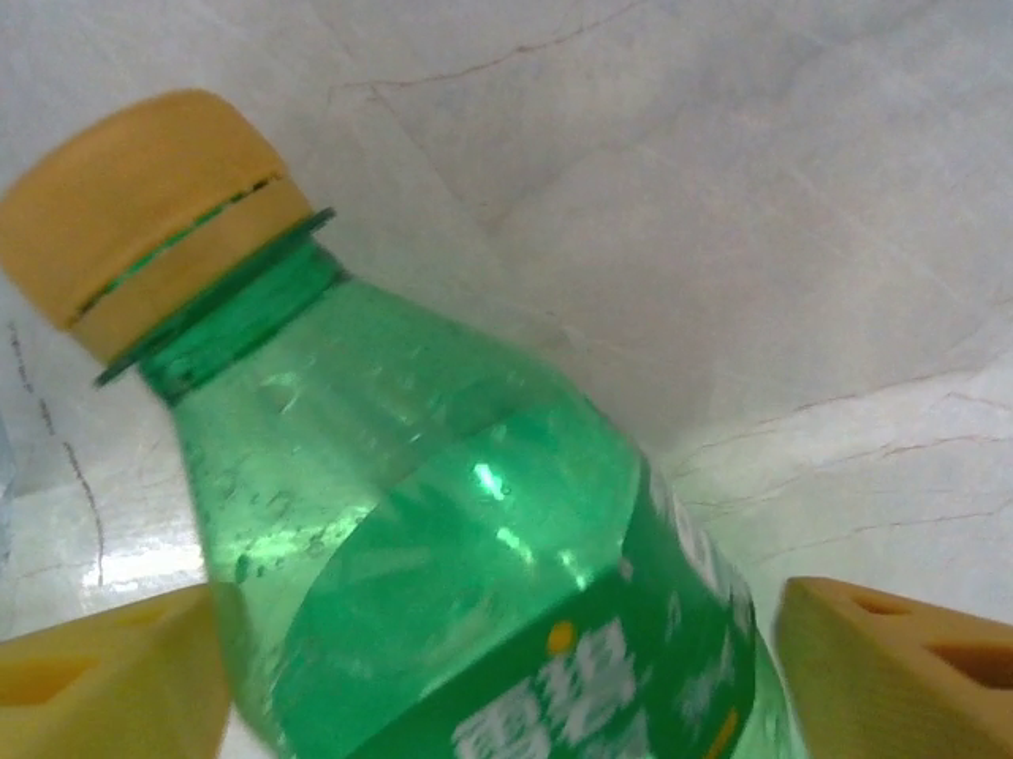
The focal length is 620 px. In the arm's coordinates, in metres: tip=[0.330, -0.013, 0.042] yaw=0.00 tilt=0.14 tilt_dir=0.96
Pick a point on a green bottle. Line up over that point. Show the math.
Green bottle: at (459, 573)
Spot straight below the gripper: (494, 508)
Offset right in the picture ≈ -0.007 m
Offset up in the picture ≈ 0.024 m (as if seen from straight overhead; perspective puts the point's pixel below the landing spot)
Picture right, in the arm's axes = (cos(yaw), sin(yaw)) = (cos(0.00), sin(0.00)) = (1.000, 0.000)
Picture up, in the arm's axes = (-sin(yaw), cos(yaw)) = (0.000, 1.000)
Move = offset right × picture right + offset up × picture up = -0.007 × (1.000, 0.000) + 0.024 × (0.000, 1.000) = (-0.007, 0.024) m
New position = tip + move = (0.330, -0.013) + (-0.007, 0.024) = (0.323, 0.011) m
Length of the move = √((-0.007)² + 0.024²) = 0.025 m
Lined up already (within 0.02 m)? 0.025 ≥ 0.02, so no
